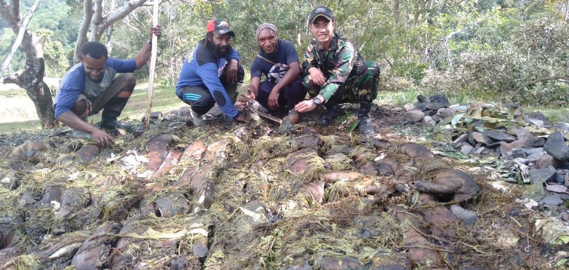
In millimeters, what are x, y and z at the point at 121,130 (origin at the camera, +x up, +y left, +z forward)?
(56, 2089, 4824)

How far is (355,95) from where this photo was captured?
14.5ft

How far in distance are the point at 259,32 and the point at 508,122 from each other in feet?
9.07

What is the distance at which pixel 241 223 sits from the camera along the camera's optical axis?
2588mm

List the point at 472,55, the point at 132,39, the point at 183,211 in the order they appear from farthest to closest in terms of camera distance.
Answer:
the point at 132,39
the point at 472,55
the point at 183,211

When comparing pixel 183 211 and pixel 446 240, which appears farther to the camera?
pixel 183 211

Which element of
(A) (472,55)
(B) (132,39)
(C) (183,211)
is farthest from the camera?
(B) (132,39)

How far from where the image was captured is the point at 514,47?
7082mm

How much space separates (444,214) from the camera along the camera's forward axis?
2.40m

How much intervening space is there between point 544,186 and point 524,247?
27.7 inches

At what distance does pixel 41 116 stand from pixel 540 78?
912 centimetres

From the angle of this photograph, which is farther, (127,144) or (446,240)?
(127,144)

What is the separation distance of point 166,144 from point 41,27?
5602 cm

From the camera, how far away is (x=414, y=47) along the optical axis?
387 inches

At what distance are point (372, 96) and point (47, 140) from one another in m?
3.85

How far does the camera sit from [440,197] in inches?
101

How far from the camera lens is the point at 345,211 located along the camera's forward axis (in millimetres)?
2555

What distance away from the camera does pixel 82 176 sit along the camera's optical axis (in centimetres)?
365

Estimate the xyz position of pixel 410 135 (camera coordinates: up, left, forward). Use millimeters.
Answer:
(0, -1352, 4047)

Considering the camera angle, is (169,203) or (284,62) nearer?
(169,203)

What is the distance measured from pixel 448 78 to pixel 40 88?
27.3 ft

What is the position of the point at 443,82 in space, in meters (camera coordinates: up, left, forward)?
(1.14, -3.45, 8.12)

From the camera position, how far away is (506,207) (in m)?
2.43
